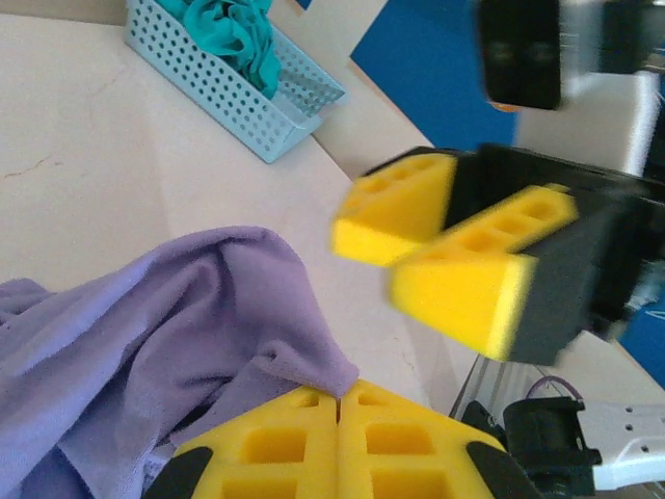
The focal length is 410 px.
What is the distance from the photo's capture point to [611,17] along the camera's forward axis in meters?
0.123

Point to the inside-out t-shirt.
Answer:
(156, 343)

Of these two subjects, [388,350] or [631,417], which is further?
[388,350]

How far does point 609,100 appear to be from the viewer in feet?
0.472

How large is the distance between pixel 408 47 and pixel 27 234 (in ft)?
1.837

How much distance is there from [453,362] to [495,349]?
488 mm

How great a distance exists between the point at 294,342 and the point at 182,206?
0.400 metres

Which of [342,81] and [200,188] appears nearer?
[200,188]

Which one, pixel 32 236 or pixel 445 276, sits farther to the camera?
pixel 32 236

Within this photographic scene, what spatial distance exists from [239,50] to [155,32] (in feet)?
0.375

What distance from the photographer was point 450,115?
63.2 centimetres

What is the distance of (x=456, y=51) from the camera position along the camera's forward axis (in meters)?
0.598

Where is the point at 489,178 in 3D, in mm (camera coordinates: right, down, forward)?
(69, -31, 178)

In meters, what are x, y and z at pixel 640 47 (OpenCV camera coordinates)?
(0.101, -0.066, 0.133)

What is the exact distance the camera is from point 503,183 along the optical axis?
17.2 centimetres

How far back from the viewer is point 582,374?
0.674 meters

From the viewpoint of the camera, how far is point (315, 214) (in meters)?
0.588

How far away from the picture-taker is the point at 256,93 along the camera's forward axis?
0.529 metres
